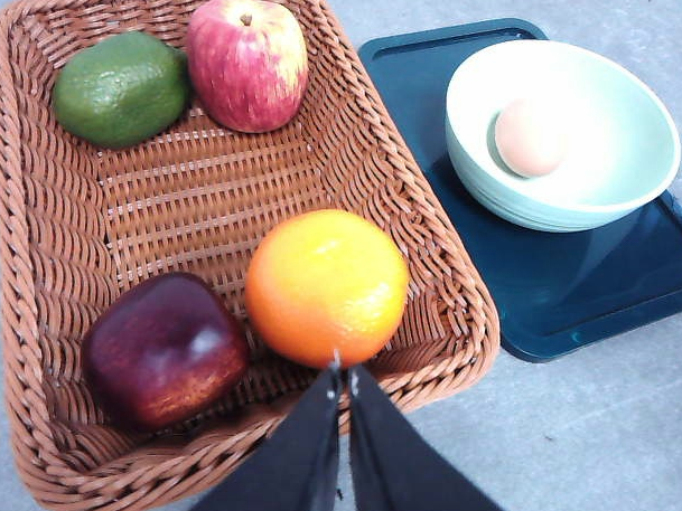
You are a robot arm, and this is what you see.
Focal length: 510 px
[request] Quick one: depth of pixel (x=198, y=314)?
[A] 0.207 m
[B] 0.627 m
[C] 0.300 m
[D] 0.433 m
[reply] A
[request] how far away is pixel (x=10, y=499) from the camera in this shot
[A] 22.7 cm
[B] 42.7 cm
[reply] A
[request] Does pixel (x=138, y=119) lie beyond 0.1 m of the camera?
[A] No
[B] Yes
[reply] B
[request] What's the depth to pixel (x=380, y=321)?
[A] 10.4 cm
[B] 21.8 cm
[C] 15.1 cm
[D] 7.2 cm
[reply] B
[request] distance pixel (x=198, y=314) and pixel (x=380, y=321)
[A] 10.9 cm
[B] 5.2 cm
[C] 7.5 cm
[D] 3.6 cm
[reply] C
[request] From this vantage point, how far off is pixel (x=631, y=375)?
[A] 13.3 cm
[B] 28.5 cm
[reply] B
